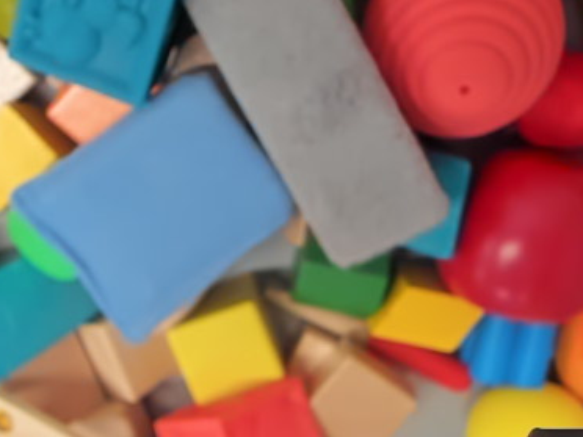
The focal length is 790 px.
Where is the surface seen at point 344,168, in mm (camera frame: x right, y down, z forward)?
(20, -20, 312)

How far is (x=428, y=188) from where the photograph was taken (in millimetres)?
312

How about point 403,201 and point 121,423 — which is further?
point 121,423

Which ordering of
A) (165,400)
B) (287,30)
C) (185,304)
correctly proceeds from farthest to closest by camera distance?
(165,400) > (185,304) > (287,30)

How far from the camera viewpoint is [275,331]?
42.1cm

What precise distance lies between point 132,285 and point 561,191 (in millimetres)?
185

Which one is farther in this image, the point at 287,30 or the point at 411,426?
the point at 411,426

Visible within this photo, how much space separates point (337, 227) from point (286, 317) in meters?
0.114

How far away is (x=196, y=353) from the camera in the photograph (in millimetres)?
377

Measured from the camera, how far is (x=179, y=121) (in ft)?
1.034

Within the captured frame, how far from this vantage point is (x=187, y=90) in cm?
31.4

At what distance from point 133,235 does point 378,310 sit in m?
0.135

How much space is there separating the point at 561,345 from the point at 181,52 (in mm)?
243

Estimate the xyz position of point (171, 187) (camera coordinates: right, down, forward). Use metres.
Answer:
(-0.049, -0.013, 0.320)

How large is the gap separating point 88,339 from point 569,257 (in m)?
0.232

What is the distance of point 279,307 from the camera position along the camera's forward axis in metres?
0.418

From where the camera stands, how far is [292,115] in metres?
0.309

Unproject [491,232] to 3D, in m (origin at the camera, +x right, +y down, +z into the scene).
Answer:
(0.086, 0.006, 0.347)

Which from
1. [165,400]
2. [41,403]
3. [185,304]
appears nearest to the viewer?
[185,304]

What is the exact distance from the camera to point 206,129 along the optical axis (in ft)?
1.040

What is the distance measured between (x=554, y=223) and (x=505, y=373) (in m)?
0.095

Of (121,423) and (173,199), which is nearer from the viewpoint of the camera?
(173,199)

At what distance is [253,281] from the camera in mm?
405
